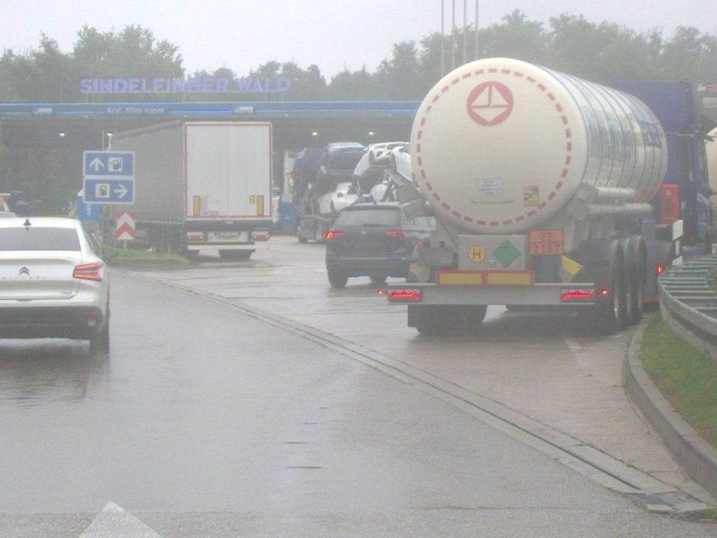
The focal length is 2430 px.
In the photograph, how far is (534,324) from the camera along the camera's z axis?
2808 centimetres

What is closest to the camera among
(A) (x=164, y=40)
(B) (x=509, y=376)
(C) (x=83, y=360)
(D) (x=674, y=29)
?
(B) (x=509, y=376)

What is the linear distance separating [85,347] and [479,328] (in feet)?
17.1

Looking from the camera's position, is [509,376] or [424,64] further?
[424,64]

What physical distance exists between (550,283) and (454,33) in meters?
3.13

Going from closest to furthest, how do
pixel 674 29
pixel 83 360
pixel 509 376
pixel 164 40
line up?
pixel 509 376
pixel 83 360
pixel 674 29
pixel 164 40

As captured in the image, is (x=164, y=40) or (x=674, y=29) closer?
(x=674, y=29)

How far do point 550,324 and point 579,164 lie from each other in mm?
1863

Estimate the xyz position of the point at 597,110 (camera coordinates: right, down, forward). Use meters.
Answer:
(2.76, -1.81, 28.16)

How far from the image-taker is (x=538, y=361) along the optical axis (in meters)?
24.9

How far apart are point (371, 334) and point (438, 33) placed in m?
3.58

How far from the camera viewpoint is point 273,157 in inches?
2694

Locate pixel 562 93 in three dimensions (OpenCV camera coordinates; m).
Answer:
(2.35, -2.01, 28.08)

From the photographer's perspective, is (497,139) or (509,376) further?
(497,139)

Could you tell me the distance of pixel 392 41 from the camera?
92.9 ft

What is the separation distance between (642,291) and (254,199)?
129 feet

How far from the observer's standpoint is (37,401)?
24881mm

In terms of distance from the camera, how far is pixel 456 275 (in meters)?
27.8

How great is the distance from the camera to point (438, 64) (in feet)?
93.3

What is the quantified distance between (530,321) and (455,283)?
0.96 metres

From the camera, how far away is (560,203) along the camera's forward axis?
1105 inches

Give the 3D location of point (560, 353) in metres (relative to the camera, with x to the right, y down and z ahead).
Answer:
(2.32, 0.96, 28.04)

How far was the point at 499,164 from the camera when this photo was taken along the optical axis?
28.2 metres
